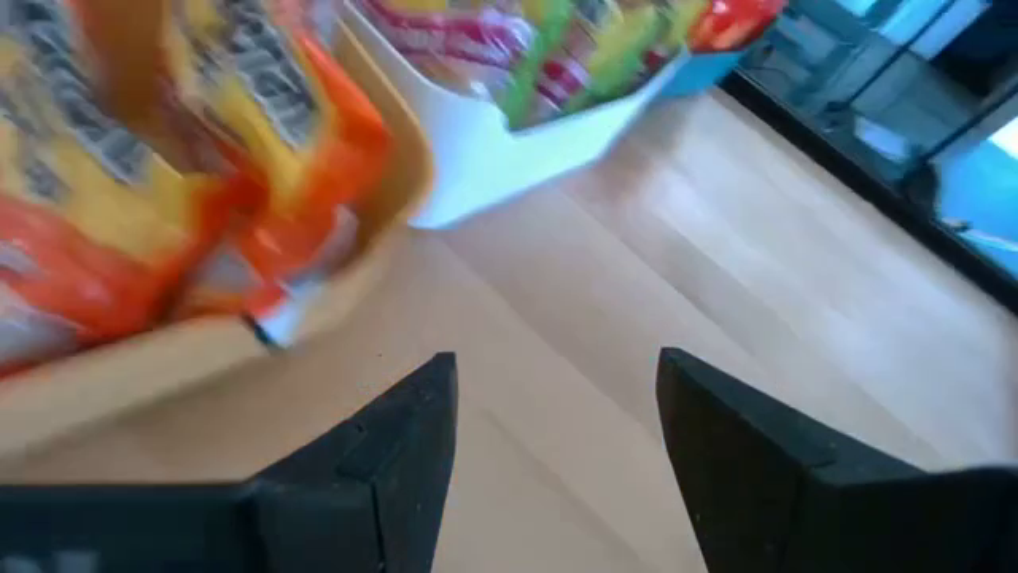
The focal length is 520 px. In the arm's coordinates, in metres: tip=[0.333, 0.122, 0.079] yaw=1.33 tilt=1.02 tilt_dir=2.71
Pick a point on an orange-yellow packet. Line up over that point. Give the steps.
Orange-yellow packet: at (263, 85)
Where the gripper would land: (458, 493)
Gap right in the picture ≈ -0.081 m
Gap up in the picture ≈ 0.084 m
Picture right, in the arm's axes = (cos(yaw), sin(yaw)) = (cos(1.33), sin(1.33)) = (0.238, 0.971)
Picture up, in the arm's axes = (-sin(yaw), cos(yaw)) = (-0.971, 0.238)
Move = gap right × picture right + gap up × picture up = -0.081 × (0.238, 0.971) + 0.084 × (-0.971, 0.238) = (-0.101, -0.059) m
Goal = tip + move = (0.333, 0.122) + (-0.101, -0.059) = (0.232, 0.063) m
Length of the move = √((-0.101)² + (-0.059)²) = 0.117 m
Lined up before moving (within 0.02 m)? 0.117 ≥ 0.02, so no
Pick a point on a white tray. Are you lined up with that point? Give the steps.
White tray: at (493, 159)
Where the gripper would land: (458, 493)
Gap right in the picture ≈ -0.002 m
Gap up in the picture ≈ 0.128 m
Picture right, in the arm's axes = (cos(yaw), sin(yaw)) = (cos(1.33), sin(1.33)) = (0.238, 0.971)
Picture up, in the arm's axes = (-sin(yaw), cos(yaw)) = (-0.971, 0.238)
Move = gap right × picture right + gap up × picture up = -0.002 × (0.238, 0.971) + 0.128 × (-0.971, 0.238) = (-0.125, 0.029) m
Goal = tip + move = (0.333, 0.122) + (-0.125, 0.029) = (0.208, 0.151) m
Length of the move = √((-0.125)² + 0.029²) = 0.128 m
Lined up (within 0.02 m)? 0.128 ≥ 0.02, so no
